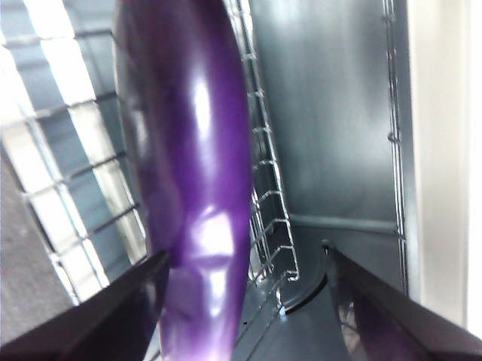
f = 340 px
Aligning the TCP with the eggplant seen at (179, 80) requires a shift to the left.
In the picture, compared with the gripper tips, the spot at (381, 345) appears lower.
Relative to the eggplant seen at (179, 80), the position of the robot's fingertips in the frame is lower.
